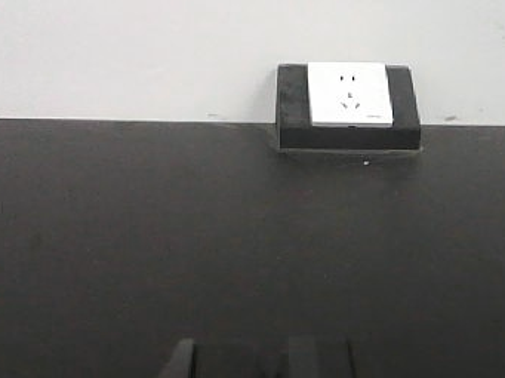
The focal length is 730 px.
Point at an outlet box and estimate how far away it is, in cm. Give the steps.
Pixel: (350, 95)
Opposite edges: (310, 94), (388, 94)
Size in pixels = 388 - 310 = 78 px
Real size ~ 8.3 cm
Distance = focal length * real size / size in pixels = 730 * 8.3 / 78 = 77.7 cm
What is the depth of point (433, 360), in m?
0.42
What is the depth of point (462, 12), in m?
0.79
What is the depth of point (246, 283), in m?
0.50
